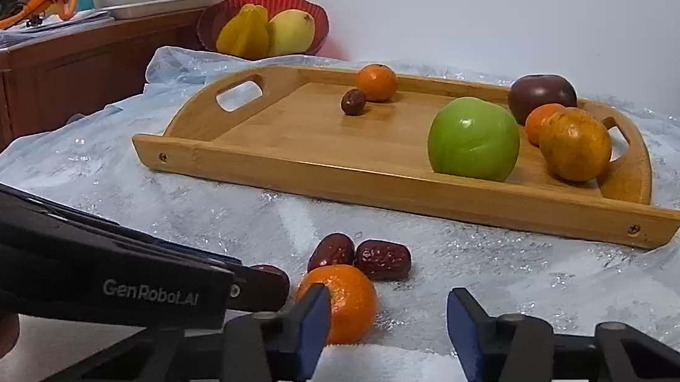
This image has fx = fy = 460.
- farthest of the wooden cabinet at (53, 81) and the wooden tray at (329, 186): The wooden cabinet
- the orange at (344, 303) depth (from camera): 19 cm
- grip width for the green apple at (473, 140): 6 cm
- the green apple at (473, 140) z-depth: 26 cm
